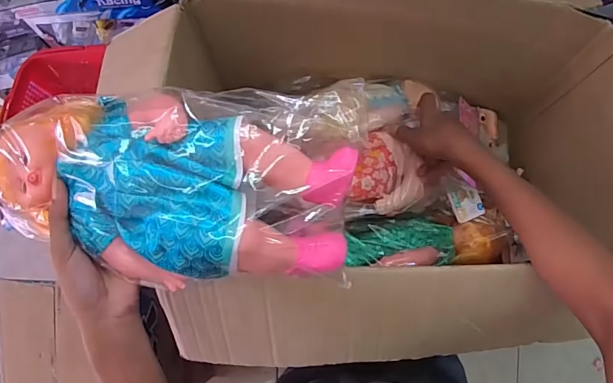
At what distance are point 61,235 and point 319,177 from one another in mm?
209

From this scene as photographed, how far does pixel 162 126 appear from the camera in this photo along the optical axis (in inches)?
12.28

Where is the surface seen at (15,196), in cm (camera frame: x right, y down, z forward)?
(-24.8, 0.2, 32.8)

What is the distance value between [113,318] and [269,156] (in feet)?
0.601

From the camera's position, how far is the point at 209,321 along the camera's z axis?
42.8 cm

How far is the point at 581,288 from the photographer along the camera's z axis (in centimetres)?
32.1

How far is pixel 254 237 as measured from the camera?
329 mm

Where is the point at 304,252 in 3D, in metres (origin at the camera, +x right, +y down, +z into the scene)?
(-0.002, 0.047, 0.350)

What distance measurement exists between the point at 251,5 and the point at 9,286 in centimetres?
61.7

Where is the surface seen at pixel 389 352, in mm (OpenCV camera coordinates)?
(84, 168, 450)

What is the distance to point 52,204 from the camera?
12.77 inches

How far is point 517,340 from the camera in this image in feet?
1.480

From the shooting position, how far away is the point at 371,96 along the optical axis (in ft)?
1.995

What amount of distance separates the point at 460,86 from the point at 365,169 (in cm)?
25.2

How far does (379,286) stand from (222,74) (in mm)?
382

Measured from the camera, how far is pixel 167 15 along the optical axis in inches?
17.85

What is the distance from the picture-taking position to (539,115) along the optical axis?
63.8 centimetres
